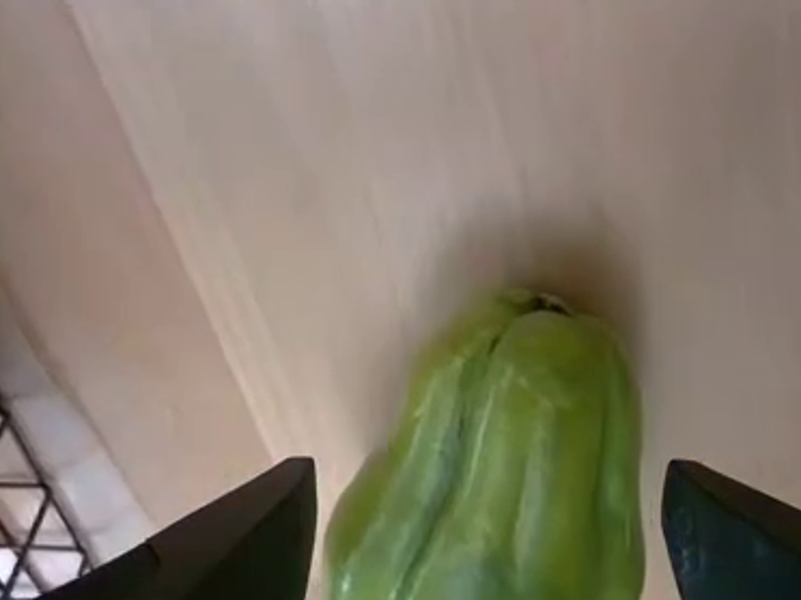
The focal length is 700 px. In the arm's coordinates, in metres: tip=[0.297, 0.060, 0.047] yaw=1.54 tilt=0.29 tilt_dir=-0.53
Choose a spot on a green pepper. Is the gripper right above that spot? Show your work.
Green pepper: pixel (492, 512)
Going straight down, the gripper lands at: (505, 406)
Gap right in the image ~ -0.001 m
Gap up in the image ~ -0.019 m
Image right, in the arm's axes = (cos(yaw), sin(yaw)) = (cos(1.54), sin(1.54)) = (0.031, 1.000)
Image up, in the arm's axes = (-sin(yaw), cos(yaw)) = (-1.000, 0.031)
Move = gap right * image right + gap up * image up = -0.001 * (0.031, 1.000) + (-0.019) * (-1.000, 0.031) = (0.019, -0.002) m
Target = tip + move = (0.297, 0.060) + (0.019, -0.002) = (0.316, 0.058) m
Distance to move = sqrt(0.019**2 + (-0.002)**2) = 0.019 m
Lined up (within 0.02 m)? 0.019 < 0.02, so yes
